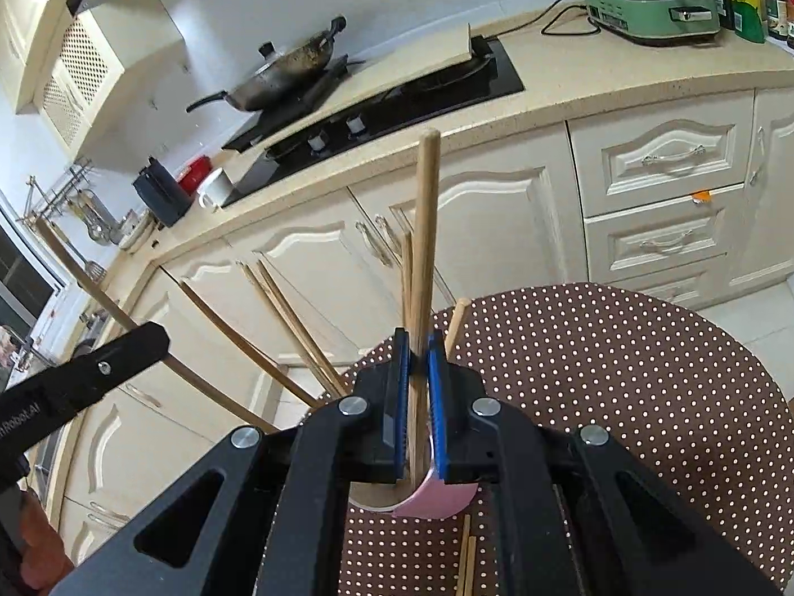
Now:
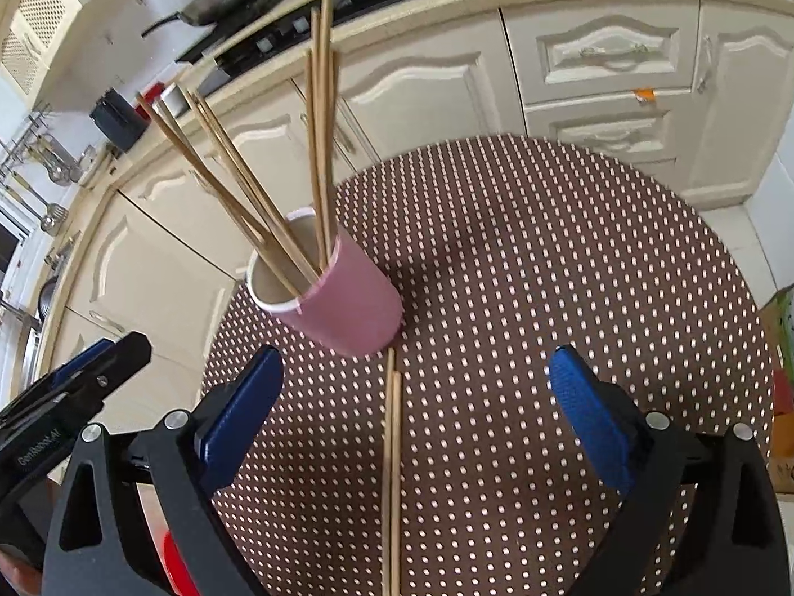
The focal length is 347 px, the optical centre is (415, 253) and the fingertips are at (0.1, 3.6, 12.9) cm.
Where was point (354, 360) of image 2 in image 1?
[429, 521]
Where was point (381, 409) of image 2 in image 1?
[454, 566]
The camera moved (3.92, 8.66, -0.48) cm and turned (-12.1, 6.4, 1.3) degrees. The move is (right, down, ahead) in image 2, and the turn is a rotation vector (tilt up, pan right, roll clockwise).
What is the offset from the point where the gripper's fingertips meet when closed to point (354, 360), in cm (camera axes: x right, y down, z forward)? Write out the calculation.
Same point in image 1: (429, 521)
Lens distortion: too large to triangulate
Depth by eye: about 28.5 cm
Right of the camera: about -5.2 cm
Down from the camera: about 9.2 cm
From the fingertips = (right, down, depth) - fingertips = (-5.2, 9.2, 28.5) - (0.1, 3.6, 12.9) = (-5.3, 5.6, 15.6) cm
If I closed now, would that point be between the fingertips? no
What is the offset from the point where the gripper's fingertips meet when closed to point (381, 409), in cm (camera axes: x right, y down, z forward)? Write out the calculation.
Same point in image 1: (454, 566)
Lens distortion: too large to triangulate
Depth by eye: about 25.4 cm
Right of the camera: about -2.7 cm
Down from the camera: about 12.3 cm
From the fingertips = (right, down, depth) - fingertips = (-2.7, 12.3, 25.4) - (0.1, 3.6, 12.9) = (-2.8, 8.7, 12.5) cm
If I closed now, would that point be between the fingertips? no
